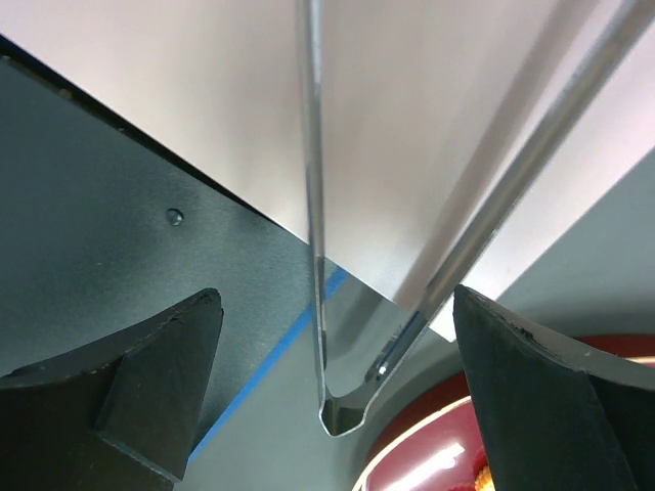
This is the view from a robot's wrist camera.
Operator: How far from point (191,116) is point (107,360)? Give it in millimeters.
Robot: approximately 106mm
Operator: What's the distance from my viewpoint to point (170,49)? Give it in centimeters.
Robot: approximately 14.6cm
